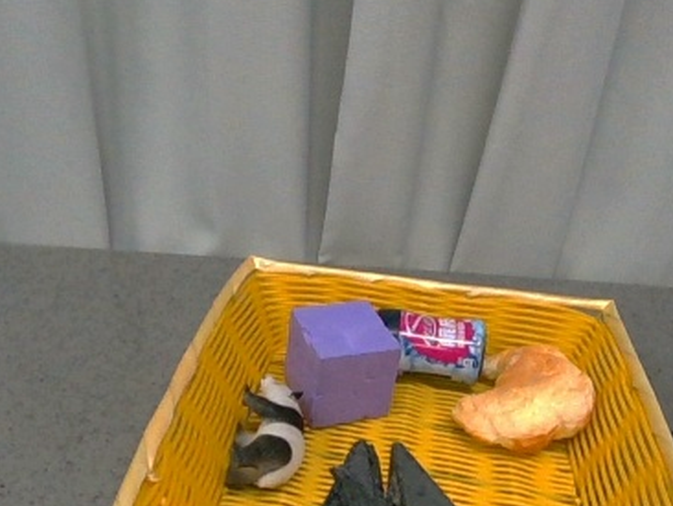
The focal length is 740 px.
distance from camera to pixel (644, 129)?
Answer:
64.6 centimetres
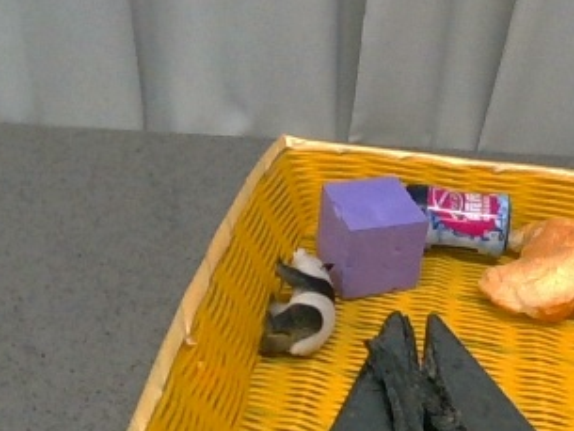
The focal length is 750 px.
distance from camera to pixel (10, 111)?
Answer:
73.6 centimetres
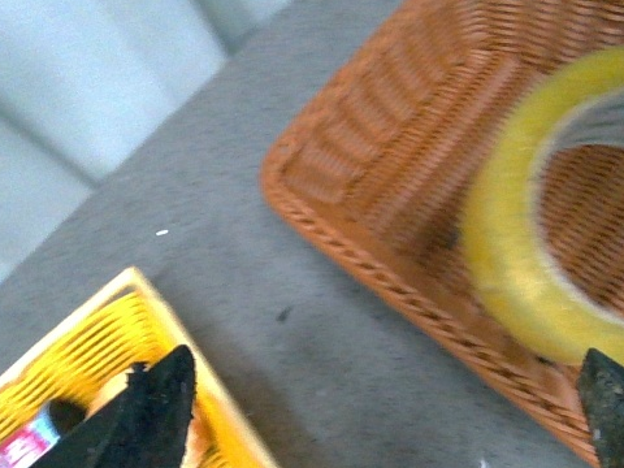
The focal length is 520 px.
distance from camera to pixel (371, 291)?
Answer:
35.1 centimetres
